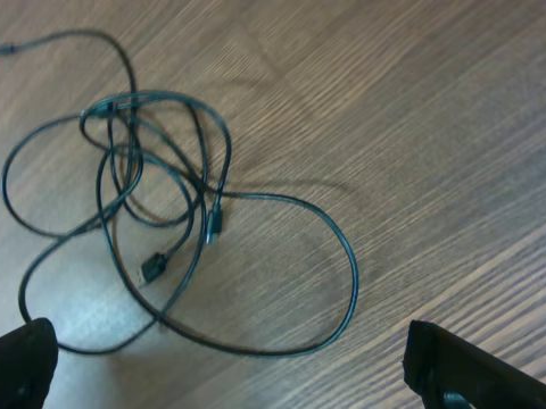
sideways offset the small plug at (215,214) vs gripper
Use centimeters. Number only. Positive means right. -1.5
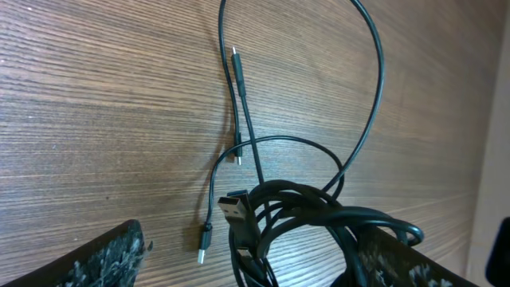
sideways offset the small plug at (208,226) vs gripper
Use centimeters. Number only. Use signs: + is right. -4.0
